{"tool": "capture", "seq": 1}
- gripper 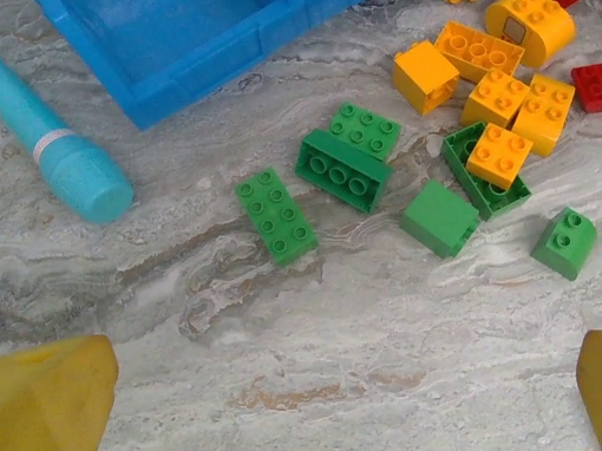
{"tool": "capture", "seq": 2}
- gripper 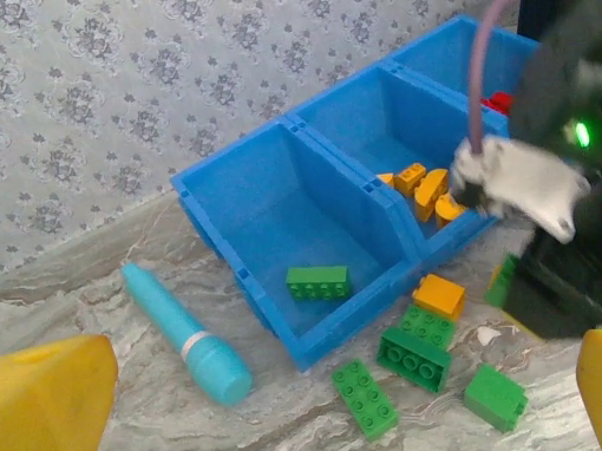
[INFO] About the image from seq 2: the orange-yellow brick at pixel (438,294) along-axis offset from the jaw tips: 0.290 m
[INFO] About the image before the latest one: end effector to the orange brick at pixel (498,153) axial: 0.212 m
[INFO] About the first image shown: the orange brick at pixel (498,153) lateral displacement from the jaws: right by 0.101 m
